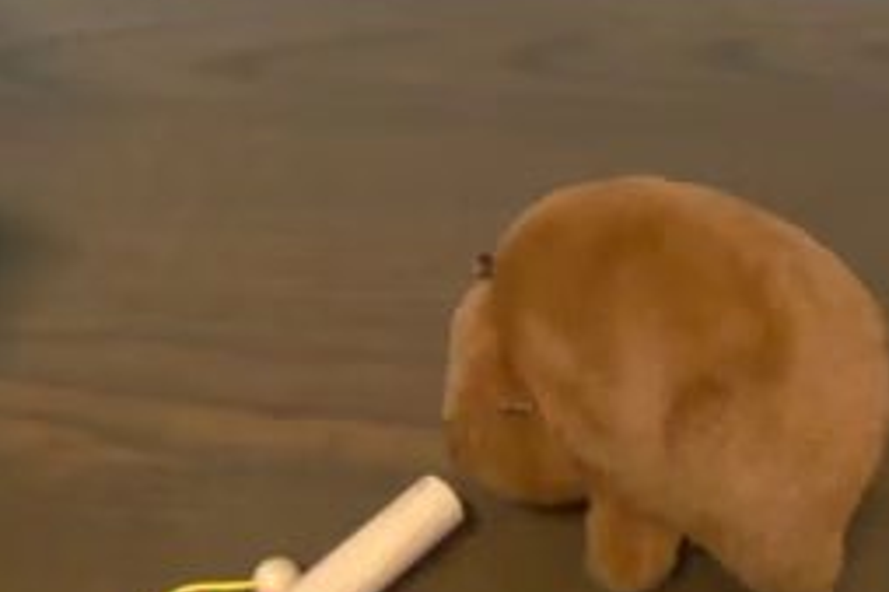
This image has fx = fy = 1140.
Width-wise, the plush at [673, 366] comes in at 10.5 cm.
